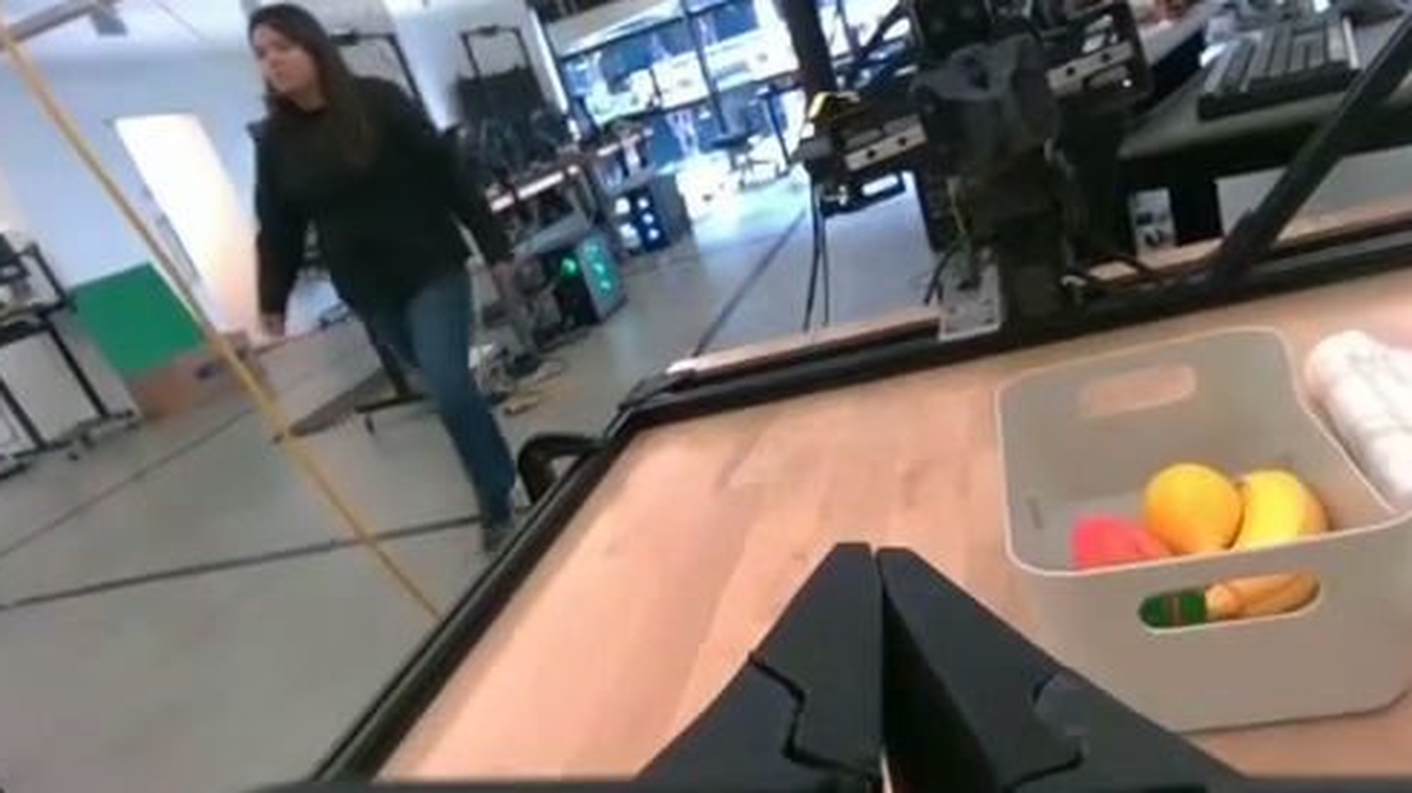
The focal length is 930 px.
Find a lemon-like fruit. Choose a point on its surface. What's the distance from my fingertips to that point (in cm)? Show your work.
Where the fingertips would meet: at (884, 597), depth ~ 11.0 cm
Lemon-like fruit: at (1192, 507), depth ~ 41.2 cm
Forward = object depth - fingertip depth = 41.2 - 11.0 = 30.2 cm
Right of the fingertips ~ 16.4 cm
Down from the fingertips ~ 1.3 cm
Total distance = sqrt(forward**2 + right**2 + down**2) = sqrt(30.2**2 + 16.4**2 + 1.3**2) = 34.4 cm
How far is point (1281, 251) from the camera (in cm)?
71.4
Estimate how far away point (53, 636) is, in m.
3.25
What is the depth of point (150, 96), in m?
5.00
